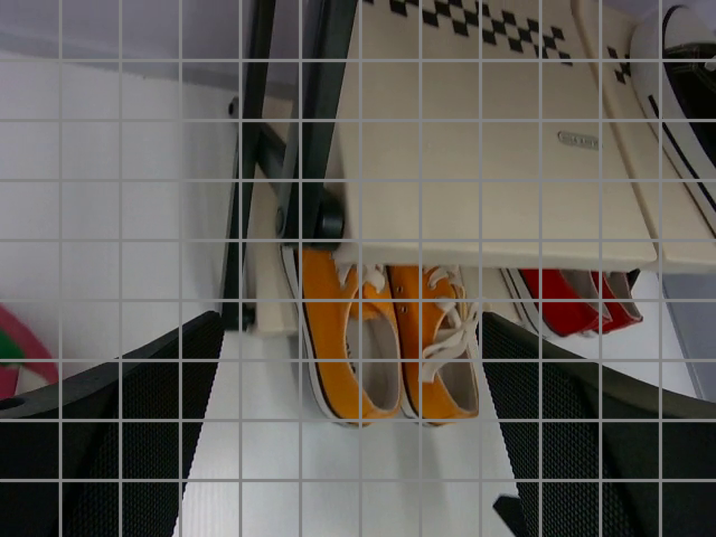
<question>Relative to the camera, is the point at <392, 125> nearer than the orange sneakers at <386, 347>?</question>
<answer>yep</answer>
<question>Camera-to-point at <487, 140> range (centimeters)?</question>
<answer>25.7</answer>
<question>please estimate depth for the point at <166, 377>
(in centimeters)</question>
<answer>10.7</answer>
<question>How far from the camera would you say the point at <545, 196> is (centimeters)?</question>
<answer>26.3</answer>
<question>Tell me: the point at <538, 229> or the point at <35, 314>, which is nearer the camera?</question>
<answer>point at <538, 229></answer>
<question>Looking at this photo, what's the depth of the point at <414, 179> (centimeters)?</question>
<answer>22.3</answer>
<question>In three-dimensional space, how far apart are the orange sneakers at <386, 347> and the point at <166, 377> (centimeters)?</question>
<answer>26.4</answer>
